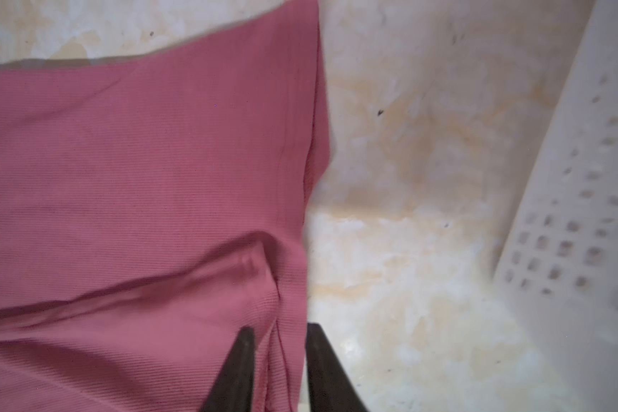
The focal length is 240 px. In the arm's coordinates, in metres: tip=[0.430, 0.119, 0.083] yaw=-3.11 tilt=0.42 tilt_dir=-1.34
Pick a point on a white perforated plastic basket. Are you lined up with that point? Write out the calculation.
White perforated plastic basket: pixel (557, 269)
Going straight down, the gripper lands at: (285, 286)
Offset right in the image ≈ 0.123 m
Offset up in the image ≈ 0.024 m
Image right, in the arm's axes = (cos(yaw), sin(yaw)) = (cos(-3.11), sin(-3.11)) = (-1.000, -0.032)
Image up, in the arm's axes = (-sin(yaw), cos(yaw)) = (0.032, -1.000)
Move = offset right × image right + offset up × image up = 0.123 × (-1.000, -0.032) + 0.024 × (0.032, -1.000) = (-0.122, -0.028) m
Target = tip + move = (0.430, 0.119) + (-0.122, -0.028) = (0.308, 0.091) m
Length of the move = √((-0.122)² + (-0.028)²) = 0.125 m
Lined up (within 0.02 m)? 0.125 ≥ 0.02, so no
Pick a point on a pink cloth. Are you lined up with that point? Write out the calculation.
Pink cloth: pixel (124, 182)
Going straight down, the gripper lands at: (285, 286)
Offset right in the image ≈ -0.108 m
Offset up in the image ≈ 0.063 m
Image right, in the arm's axes = (cos(yaw), sin(yaw)) = (cos(-3.11), sin(-3.11)) = (-1.000, -0.032)
Image up, in the arm's axes = (-sin(yaw), cos(yaw)) = (0.032, -1.000)
Move = offset right × image right + offset up × image up = -0.108 × (-1.000, -0.032) + 0.063 × (0.032, -1.000) = (0.110, -0.060) m
Target = tip + move = (0.430, 0.119) + (0.110, -0.060) = (0.540, 0.059) m
Length of the move = √(0.110² + (-0.060)²) = 0.125 m
Lined up (within 0.02 m)? 0.125 ≥ 0.02, so no
